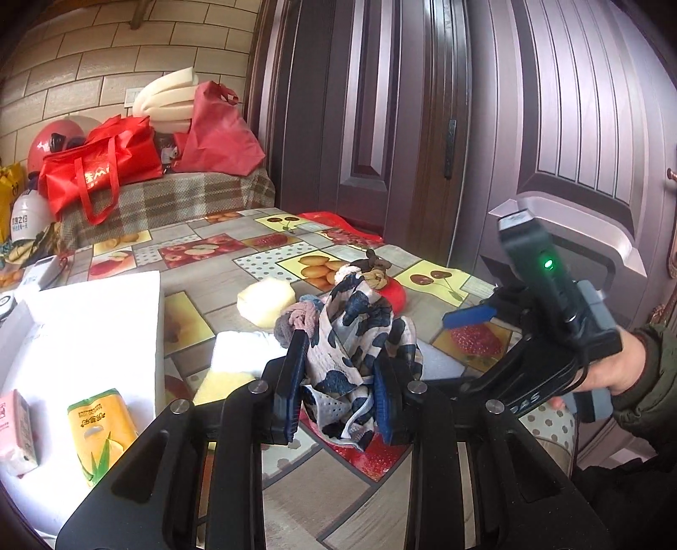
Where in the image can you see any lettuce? No lettuce in view, so I can't say.
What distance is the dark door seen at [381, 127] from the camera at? Around 29.2 inches
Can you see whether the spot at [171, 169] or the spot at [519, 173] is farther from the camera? The spot at [171, 169]
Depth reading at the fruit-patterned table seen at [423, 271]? Around 17.3 inches
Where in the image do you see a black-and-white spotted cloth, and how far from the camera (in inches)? [356, 334], 3.7 inches
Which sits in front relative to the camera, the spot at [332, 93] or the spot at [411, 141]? The spot at [411, 141]
